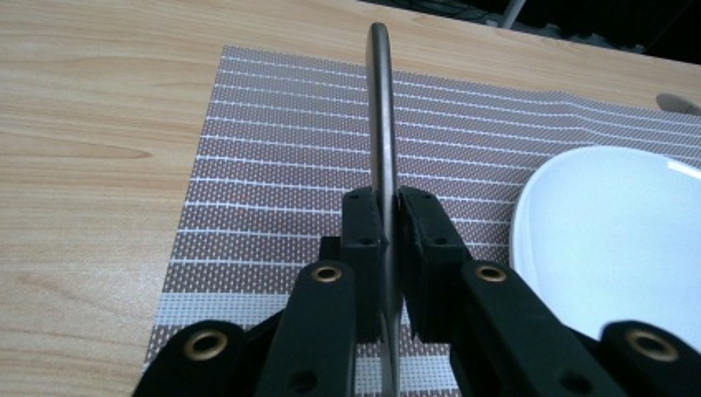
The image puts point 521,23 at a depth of 192.4cm.
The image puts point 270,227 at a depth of 14.7cm.
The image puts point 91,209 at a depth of 13.5cm.
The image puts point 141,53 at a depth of 19.2cm.
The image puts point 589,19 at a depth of 191.8cm.
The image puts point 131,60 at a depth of 18.7cm.
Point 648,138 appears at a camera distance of 25.0cm.
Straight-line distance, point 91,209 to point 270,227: 6.7cm.
